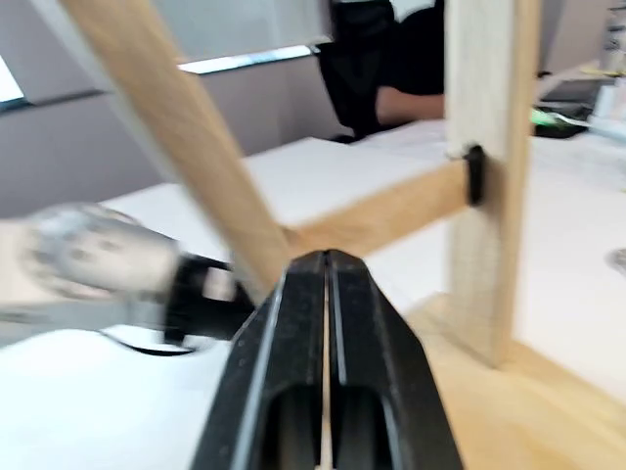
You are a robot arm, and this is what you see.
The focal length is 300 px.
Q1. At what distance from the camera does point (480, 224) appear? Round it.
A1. 7 in

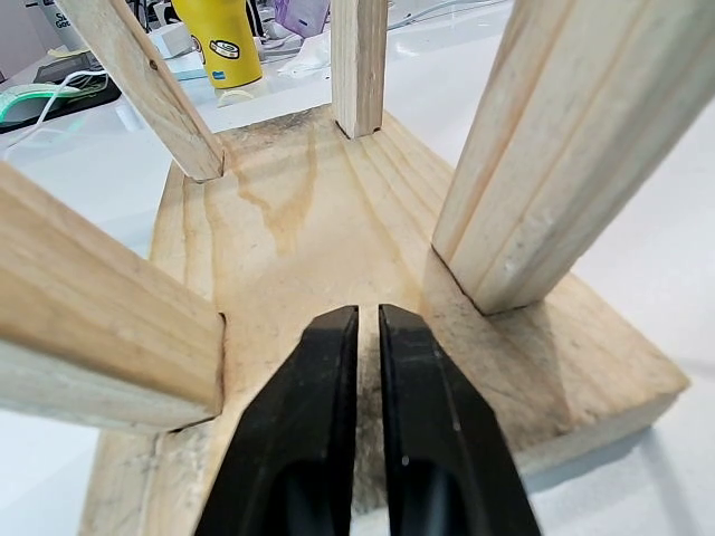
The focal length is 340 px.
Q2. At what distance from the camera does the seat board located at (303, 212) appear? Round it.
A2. 6 in

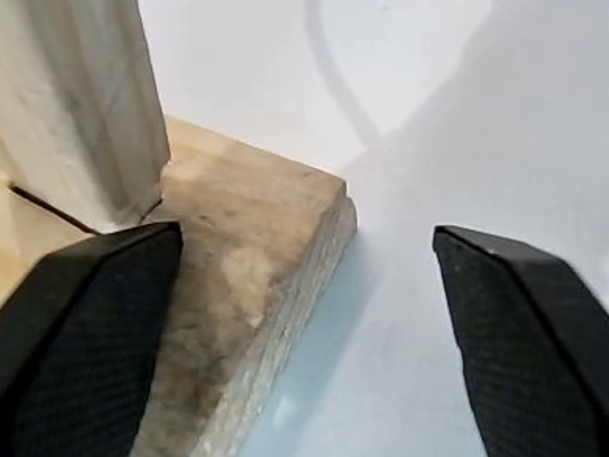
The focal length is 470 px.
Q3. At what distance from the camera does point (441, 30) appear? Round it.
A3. 6 in

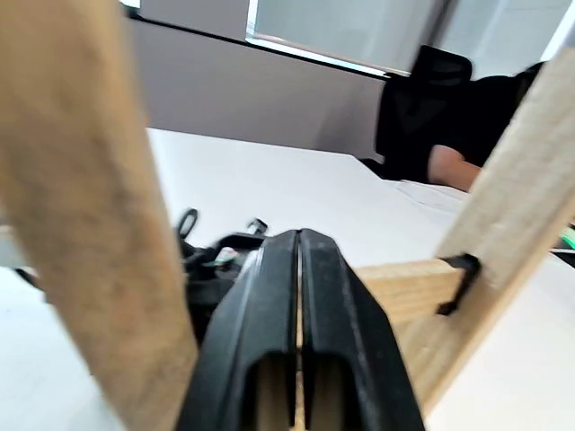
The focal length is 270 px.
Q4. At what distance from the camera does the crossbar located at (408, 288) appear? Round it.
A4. 5 in

